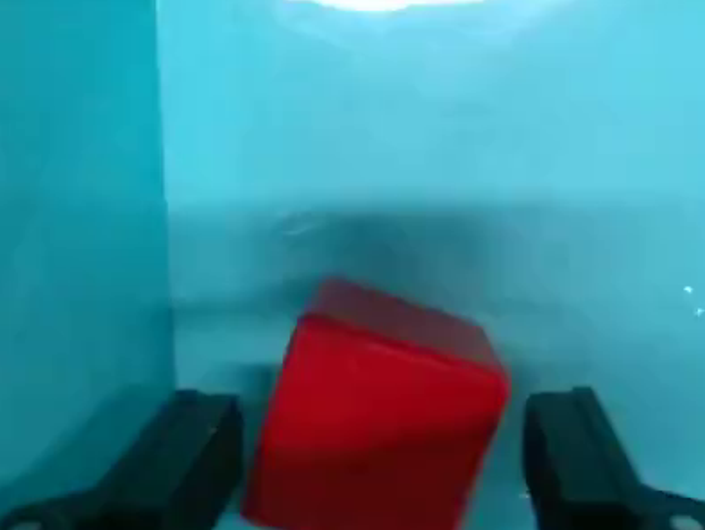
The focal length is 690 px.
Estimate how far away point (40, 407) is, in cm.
14.1
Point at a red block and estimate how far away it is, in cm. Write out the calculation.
Location: (392, 393)
Edges: (273, 393), (481, 460)
Apparent size = sqrt((481 - 273)**2 + (460 - 393)**2) = 219 px
Physical size ~ 4.7 cm
Depth = focal length * physical size / apparent size = 690 * 4.7 / 219 = 14.8 cm
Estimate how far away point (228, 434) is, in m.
0.127
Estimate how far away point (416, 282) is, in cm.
19.9
